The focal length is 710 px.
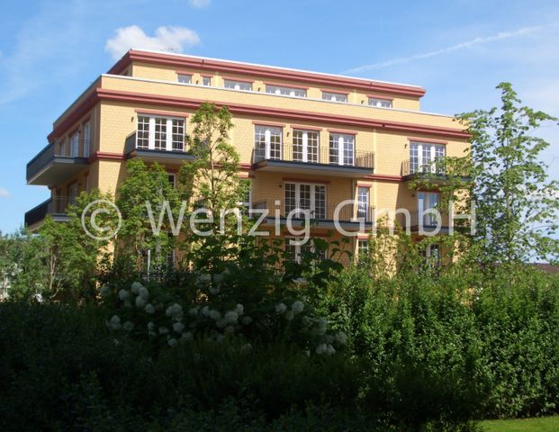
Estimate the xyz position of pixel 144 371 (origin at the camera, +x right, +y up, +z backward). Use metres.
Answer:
(-1.14, -1.31, -6.03)

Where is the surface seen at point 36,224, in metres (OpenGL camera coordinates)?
(-14.22, -0.50, -41.69)

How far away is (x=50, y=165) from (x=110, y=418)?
115 feet

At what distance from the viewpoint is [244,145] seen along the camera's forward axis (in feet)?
126

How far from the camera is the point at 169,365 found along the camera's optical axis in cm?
631

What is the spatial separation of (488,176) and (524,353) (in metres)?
11.3

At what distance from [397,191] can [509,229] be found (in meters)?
18.2

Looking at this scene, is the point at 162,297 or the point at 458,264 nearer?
the point at 162,297

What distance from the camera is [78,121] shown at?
40.2 metres

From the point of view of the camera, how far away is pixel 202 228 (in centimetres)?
2325

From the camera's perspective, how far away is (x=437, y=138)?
4328cm

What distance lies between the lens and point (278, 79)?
47188mm

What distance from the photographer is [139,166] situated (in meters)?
32.0

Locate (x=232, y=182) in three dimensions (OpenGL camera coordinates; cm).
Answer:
(-233, 168, -3544)

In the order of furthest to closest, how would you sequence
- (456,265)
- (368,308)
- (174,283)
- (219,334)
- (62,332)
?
(456,265)
(368,308)
(174,283)
(219,334)
(62,332)

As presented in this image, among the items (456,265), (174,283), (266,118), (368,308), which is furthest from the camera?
(266,118)

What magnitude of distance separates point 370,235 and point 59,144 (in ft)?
68.0

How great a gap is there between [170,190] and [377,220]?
11383 millimetres

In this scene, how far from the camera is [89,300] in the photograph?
41.6 feet

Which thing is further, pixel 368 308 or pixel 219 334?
pixel 368 308

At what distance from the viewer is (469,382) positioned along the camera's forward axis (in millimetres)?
6344

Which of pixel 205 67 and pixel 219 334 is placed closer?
pixel 219 334

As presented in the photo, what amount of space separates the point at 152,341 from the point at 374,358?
629 cm
